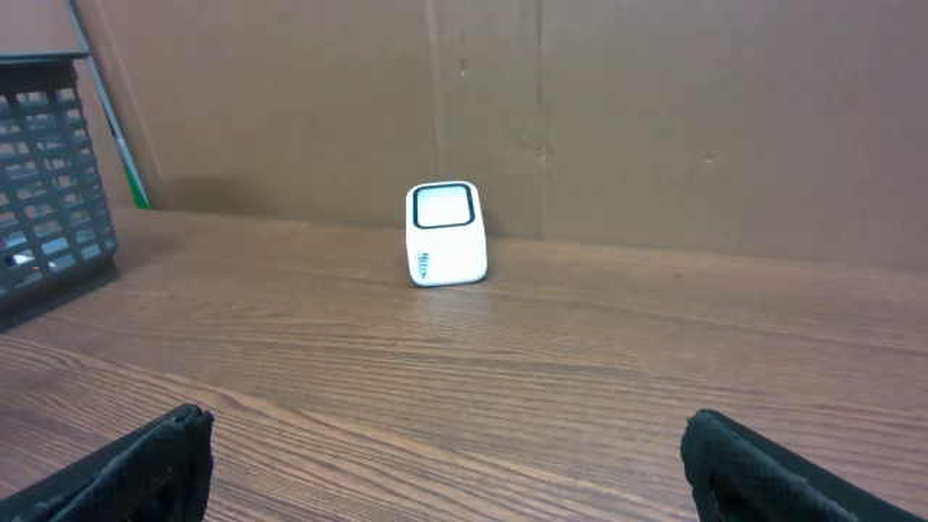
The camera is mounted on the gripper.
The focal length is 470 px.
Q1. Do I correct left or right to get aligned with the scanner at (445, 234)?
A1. Left

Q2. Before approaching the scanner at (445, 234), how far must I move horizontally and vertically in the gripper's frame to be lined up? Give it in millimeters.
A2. Left: 19 millimeters, then down: 123 millimeters

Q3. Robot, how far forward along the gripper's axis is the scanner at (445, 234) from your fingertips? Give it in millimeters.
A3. 420 millimeters

